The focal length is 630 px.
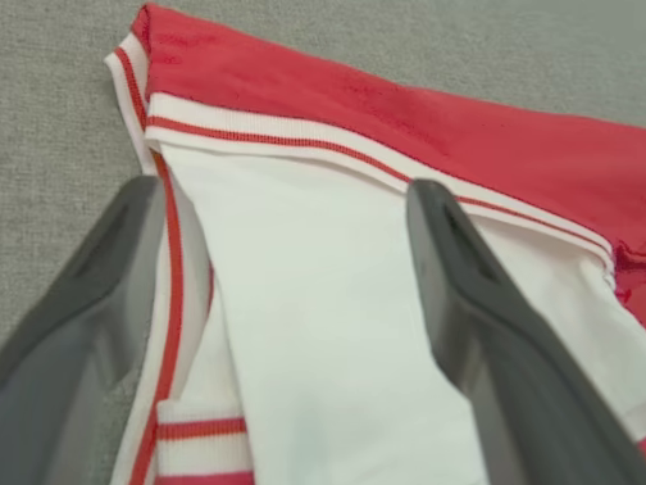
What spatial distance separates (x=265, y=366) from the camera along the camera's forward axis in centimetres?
16.3

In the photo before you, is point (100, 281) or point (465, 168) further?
point (465, 168)

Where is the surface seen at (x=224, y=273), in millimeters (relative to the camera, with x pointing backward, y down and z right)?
(-170, 8, -27)

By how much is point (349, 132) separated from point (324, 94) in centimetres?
1.9

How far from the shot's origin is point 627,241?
0.262 m

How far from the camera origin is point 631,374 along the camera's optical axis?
206 mm

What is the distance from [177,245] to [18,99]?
7.0 centimetres

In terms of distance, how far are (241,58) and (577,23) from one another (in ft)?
0.879

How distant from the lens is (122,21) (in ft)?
0.713

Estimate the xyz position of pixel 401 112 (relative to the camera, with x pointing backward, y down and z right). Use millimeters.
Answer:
(-237, -49, 30)

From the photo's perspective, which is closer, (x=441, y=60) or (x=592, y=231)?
(x=592, y=231)

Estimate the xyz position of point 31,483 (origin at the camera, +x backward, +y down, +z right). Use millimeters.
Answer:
(-64, 24, -29)

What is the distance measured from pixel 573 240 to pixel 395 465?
0.109m

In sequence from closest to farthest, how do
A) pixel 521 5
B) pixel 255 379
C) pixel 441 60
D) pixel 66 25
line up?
pixel 255 379, pixel 66 25, pixel 441 60, pixel 521 5

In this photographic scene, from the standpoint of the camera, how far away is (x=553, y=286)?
0.222 m

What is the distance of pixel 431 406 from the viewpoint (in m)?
0.181

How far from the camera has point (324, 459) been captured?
159 mm

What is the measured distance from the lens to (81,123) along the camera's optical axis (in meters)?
0.187

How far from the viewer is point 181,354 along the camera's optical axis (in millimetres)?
156

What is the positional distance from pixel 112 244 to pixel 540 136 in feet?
0.744

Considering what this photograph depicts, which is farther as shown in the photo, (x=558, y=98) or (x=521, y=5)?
(x=521, y=5)

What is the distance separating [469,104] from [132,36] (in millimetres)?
141

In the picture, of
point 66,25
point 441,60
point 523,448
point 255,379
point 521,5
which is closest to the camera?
point 523,448
